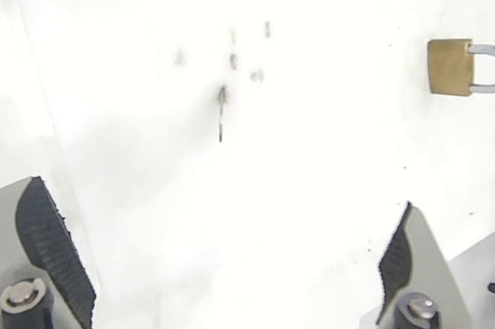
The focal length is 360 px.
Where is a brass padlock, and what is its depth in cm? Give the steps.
Pixel: (448, 56)
Edge pixels: (471, 40), (471, 93)
Span in pixels = 93 - 40 = 53 px
Actual span ≈ 4.0 cm
Distance from the camera = focal length × actual span / span in pixels = 360 × 4.0 / 53 = 27.2 cm
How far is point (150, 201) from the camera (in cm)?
20.3
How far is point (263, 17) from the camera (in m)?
0.202
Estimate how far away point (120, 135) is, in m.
0.183
